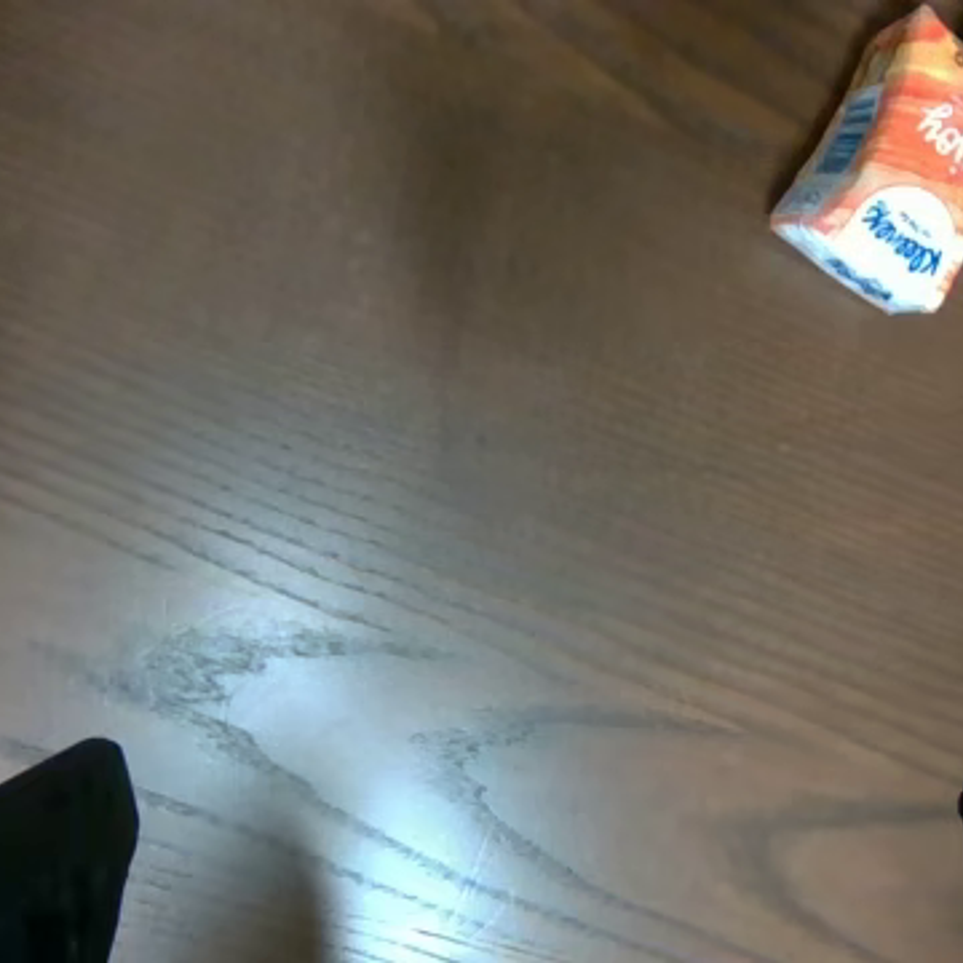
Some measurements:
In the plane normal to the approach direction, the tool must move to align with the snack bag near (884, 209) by 3.9 in right and 1.3 in up.
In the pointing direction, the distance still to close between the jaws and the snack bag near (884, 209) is 7.3 in.
